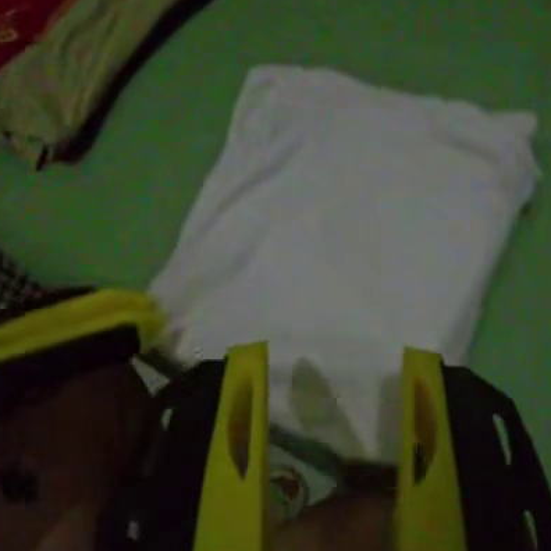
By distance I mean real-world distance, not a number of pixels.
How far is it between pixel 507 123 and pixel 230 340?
0.307 meters

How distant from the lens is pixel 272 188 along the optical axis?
35.8 centimetres

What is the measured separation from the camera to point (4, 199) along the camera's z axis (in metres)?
0.531

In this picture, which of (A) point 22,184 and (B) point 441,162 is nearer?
(B) point 441,162

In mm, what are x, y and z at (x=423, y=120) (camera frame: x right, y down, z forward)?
(128, -147, 335)

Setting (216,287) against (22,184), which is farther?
(22,184)

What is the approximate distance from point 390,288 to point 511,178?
0.142m

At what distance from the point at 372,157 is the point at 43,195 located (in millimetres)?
425

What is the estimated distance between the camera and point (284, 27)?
45.0 cm

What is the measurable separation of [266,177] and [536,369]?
0.281m

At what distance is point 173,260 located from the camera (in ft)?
1.226

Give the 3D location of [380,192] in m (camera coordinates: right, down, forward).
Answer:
(0.085, -0.071, 0.321)

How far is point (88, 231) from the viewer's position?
44.0cm

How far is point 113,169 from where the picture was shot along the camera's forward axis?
0.454 m

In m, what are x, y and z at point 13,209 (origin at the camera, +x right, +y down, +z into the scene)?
(-0.383, -0.112, 0.518)

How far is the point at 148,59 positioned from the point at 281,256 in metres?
0.383

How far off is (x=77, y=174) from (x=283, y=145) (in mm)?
280

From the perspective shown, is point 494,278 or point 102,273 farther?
point 102,273

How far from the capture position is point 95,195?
1.482 feet

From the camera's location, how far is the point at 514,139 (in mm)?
292

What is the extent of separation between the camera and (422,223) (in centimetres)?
30.1
